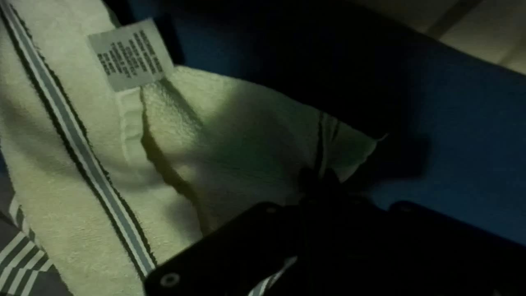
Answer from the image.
**Judging by the image, how wide do you think the care label is?
(A) 1.5 inches
(B) 2.4 inches**
(A) 1.5 inches

